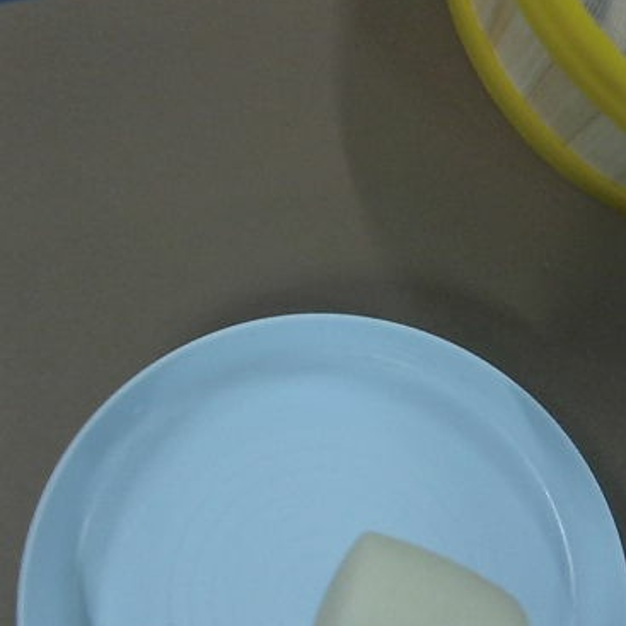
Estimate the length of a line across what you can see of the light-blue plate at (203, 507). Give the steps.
True size ≈ 17.5 cm
Opposite edges: (29, 533), (616, 533)
Apparent size = 616 - 29 = 587 px
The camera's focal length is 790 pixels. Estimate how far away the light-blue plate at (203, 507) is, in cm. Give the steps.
Depth = focal length · true size / apparent size = 790 · 17.5 / 587 = 23.6 cm
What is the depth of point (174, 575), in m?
0.250
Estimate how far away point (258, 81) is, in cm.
25.8
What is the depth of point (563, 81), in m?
0.207
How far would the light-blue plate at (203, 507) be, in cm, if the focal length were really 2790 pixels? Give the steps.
Depth = focal length · true size / apparent size = 2790 · 17.5 / 587 = 83.2 cm
